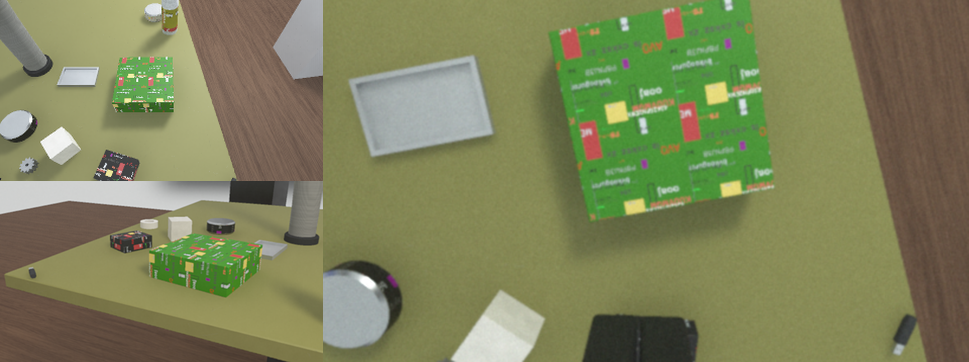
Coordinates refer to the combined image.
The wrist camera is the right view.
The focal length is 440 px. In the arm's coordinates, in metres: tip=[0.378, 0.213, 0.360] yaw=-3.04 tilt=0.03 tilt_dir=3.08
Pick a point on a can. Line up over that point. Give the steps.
Can: at (351, 304)
Where the gripper would land: (634, 167)
Error right in the image ≈ -0.272 m
Error up in the image ≈ -0.145 m
Image right, in the arm's axes = (cos(yaw), sin(yaw)) = (cos(-3.04), sin(-3.04)) = (-0.995, -0.101)
Image up, in the arm's axes = (-sin(yaw), cos(yaw)) = (0.101, -0.995)
Move = error right × image right + error up × image up = -0.272 × (-0.995, -0.101) + (-0.145) × (0.101, -0.995) = (0.256, 0.172) m
Goal = tip + move = (0.378, 0.213) + (0.256, 0.172) = (0.634, 0.385) m
Distance to move = √(0.256² + 0.172²) = 0.308 m
Lined up to begin with (within 0.02 m)? 0.308 ≥ 0.02, so no
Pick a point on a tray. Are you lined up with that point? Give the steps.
Tray: at (422, 105)
Where the gripper would land: (634, 167)
Error right in the image ≈ -0.205 m
Error up in the image ≈ 0.048 m
Image right, in the arm's axes = (cos(yaw), sin(yaw)) = (cos(-3.04), sin(-3.04)) = (-0.995, -0.101)
Image up, in the arm's axes = (-sin(yaw), cos(yaw)) = (0.101, -0.995)
Move = error right × image right + error up × image up = -0.205 × (-0.995, -0.101) + 0.048 × (0.101, -0.995) = (0.209, -0.027) m
Goal = tip + move = (0.378, 0.213) + (0.209, -0.027) = (0.587, 0.186) m
Distance to move = √(0.209² + (-0.027)²) = 0.211 m
Lined up (within 0.02 m)? 0.211 ≥ 0.02, so no
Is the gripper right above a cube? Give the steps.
Cube: at (499, 339)
Where the gripper would land: (634, 167)
Error right in the image ≈ -0.123 m
Error up in the image ≈ -0.167 m
Image right, in the arm's axes = (cos(yaw), sin(yaw)) = (cos(-3.04), sin(-3.04)) = (-0.995, -0.101)
Image up, in the arm's axes = (-sin(yaw), cos(yaw)) = (0.101, -0.995)
Move = error right × image right + error up × image up = -0.123 × (-0.995, -0.101) + (-0.167) × (0.101, -0.995) = (0.106, 0.179) m
Goal = tip + move = (0.378, 0.213) + (0.106, 0.179) = (0.484, 0.392) m
Distance to move = √(0.106² + 0.179²) = 0.208 m
Lined up (within 0.02 m)? 0.208 ≥ 0.02, so no
